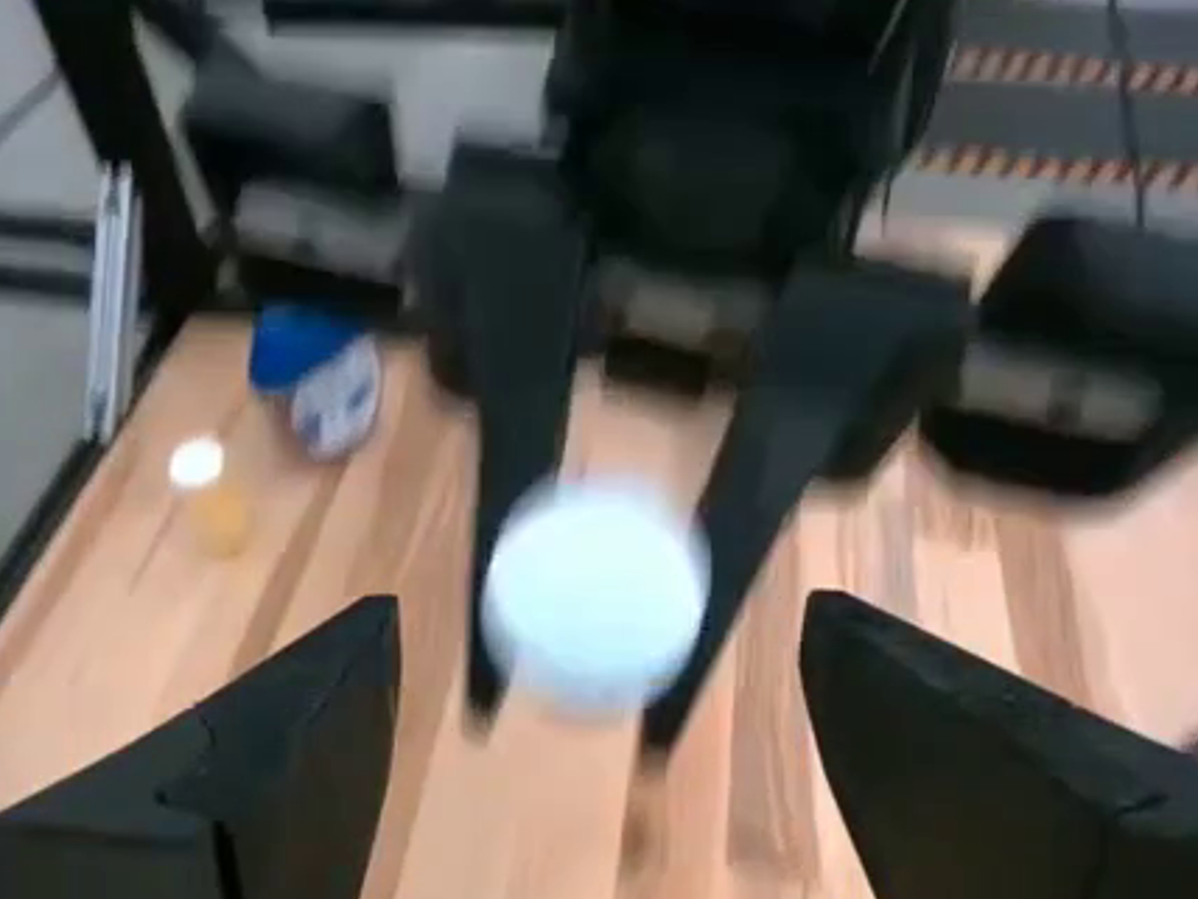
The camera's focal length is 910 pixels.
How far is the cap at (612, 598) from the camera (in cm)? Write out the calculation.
Real span ≈ 2.6 cm
Endpoints: (488, 567), (700, 620)
Apparent span = √((700 - 488)² + (620 - 567)²) = 219 px
Distance = focal length · real span / apparent span = 910 · 2.6 / 219 = 10.8 cm
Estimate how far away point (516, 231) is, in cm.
14.3
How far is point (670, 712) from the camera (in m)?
0.127
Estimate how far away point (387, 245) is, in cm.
17.2
